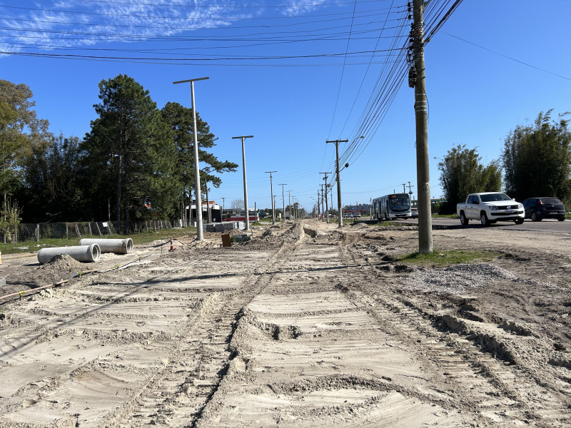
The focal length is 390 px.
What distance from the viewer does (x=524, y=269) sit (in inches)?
339

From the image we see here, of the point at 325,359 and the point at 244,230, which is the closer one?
the point at 325,359

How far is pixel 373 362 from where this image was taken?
429 cm

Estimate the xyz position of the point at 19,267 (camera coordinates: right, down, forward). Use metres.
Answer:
(-9.81, 1.96, 14.30)

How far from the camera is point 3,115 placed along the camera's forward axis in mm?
34875

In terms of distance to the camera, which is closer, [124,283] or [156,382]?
[156,382]

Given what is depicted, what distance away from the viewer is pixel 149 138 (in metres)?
40.3

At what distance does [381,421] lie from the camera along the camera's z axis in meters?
3.15

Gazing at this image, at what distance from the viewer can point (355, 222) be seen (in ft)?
161

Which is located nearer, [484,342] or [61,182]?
[484,342]

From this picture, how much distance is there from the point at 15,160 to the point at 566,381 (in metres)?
46.0

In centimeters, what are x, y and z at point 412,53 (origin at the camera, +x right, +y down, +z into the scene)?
(397, -499, 1207)

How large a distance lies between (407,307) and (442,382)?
285 cm

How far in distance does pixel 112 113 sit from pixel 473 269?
37453 mm

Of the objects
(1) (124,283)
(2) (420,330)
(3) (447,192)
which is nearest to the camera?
(2) (420,330)

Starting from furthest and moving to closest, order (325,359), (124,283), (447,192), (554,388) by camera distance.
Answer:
(447,192) → (124,283) → (325,359) → (554,388)

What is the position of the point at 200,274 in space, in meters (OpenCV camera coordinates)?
(-2.45, 1.75, 11.15)

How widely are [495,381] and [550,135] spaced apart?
44.2 meters

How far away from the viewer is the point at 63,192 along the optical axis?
42.5 meters

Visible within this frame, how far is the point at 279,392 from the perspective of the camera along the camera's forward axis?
367 cm

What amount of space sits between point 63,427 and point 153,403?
0.73m

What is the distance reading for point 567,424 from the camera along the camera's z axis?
296cm

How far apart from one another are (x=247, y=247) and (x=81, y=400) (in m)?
15.4
